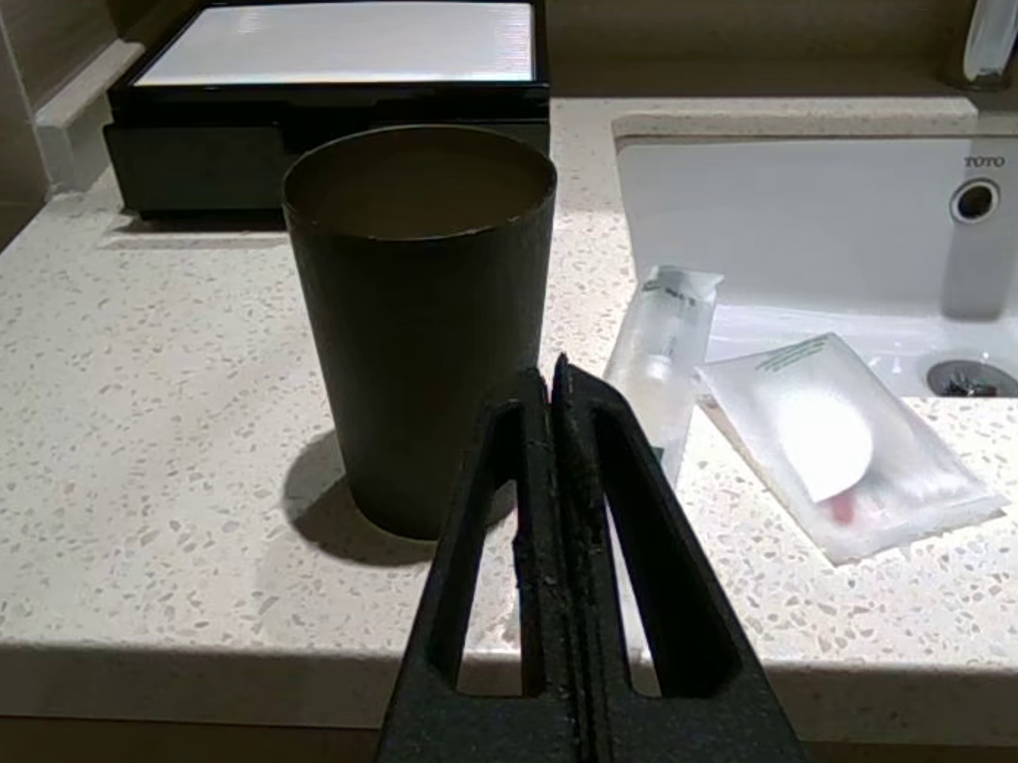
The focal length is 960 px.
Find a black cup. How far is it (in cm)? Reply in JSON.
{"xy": [423, 319], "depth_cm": 26.3}
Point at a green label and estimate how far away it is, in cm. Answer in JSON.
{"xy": [679, 289], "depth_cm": 43.1}
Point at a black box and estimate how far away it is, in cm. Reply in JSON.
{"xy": [333, 69], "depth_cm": 49.5}
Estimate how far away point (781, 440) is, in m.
0.340
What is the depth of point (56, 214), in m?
0.515
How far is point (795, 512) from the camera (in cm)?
31.5
